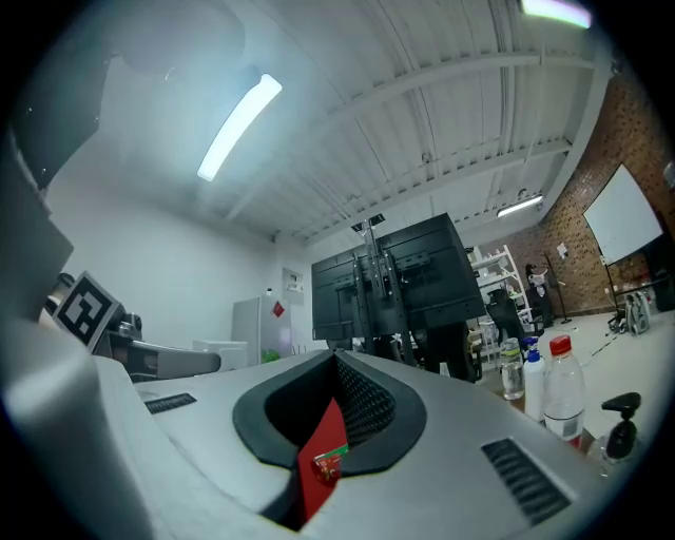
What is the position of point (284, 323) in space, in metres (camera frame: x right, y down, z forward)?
(-0.673, 0.695, 1.976)

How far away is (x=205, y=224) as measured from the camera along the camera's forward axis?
1.98 m

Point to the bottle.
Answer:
(328, 462)

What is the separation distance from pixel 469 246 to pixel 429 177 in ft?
8.23

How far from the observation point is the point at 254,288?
7.813ft

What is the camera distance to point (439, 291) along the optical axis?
2.890ft

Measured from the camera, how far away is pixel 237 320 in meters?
1.84

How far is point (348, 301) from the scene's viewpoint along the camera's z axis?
48.65 inches

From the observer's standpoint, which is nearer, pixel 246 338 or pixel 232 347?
pixel 232 347

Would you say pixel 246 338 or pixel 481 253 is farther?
pixel 481 253

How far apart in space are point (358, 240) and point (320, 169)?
2.04 meters

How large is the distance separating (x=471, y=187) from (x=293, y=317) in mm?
4150

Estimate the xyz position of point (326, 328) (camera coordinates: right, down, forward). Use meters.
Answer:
(-0.078, 0.479, 1.262)

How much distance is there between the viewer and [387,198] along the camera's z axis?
263.5 centimetres

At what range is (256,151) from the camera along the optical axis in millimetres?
1580

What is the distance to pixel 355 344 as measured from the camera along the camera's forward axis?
2873mm

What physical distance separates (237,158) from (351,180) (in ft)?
5.31

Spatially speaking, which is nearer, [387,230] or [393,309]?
[393,309]
